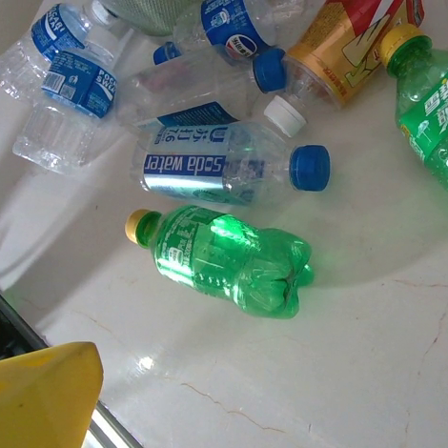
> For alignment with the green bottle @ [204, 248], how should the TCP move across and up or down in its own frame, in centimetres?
Left: 5.2 cm, then down: 5.3 cm
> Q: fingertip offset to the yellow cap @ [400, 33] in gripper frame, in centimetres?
Right: 7.7 cm, then up: 7.7 cm, then forward: 20.7 cm
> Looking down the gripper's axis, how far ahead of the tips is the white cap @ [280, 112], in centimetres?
21.4 cm
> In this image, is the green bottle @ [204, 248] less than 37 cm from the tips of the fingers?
Yes
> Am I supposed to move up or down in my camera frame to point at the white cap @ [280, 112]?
Up
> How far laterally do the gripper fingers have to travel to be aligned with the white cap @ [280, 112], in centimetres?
Left: 0.1 cm
